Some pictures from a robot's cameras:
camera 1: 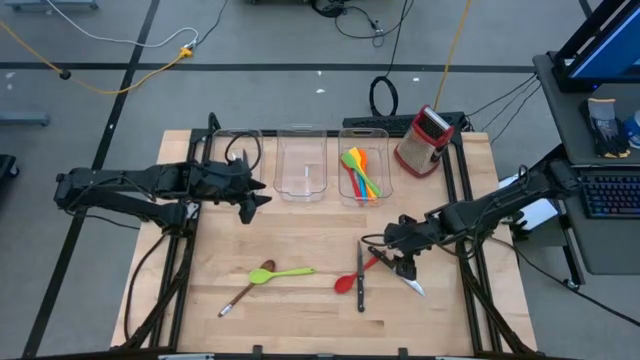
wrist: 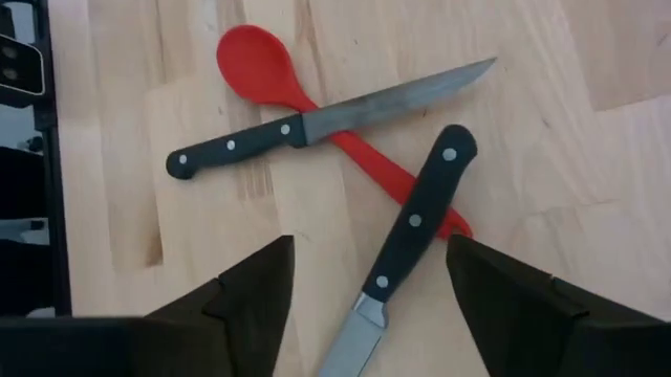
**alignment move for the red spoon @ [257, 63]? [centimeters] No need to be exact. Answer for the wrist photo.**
Left 6 cm; up 6 cm.

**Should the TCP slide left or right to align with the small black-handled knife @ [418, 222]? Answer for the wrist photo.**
Right.

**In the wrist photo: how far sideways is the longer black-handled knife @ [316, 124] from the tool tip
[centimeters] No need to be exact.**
Left 2 cm.

